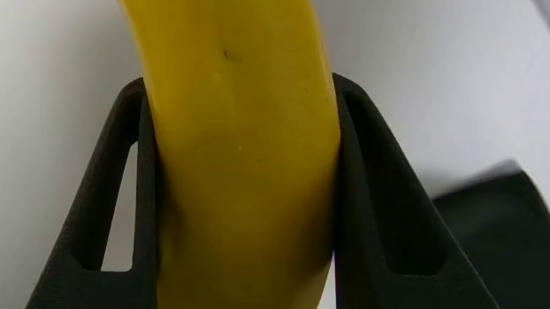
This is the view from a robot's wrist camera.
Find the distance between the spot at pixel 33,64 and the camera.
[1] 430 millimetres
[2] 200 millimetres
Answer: 2
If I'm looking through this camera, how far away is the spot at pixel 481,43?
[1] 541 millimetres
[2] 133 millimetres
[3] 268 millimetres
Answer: 3
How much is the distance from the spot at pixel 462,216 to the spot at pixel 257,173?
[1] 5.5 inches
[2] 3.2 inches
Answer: 1
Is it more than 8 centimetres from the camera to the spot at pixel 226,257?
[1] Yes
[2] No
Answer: 1
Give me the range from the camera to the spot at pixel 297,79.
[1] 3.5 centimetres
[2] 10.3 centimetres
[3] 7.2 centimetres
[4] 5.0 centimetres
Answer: 2
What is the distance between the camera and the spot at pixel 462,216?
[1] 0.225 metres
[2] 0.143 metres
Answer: 1
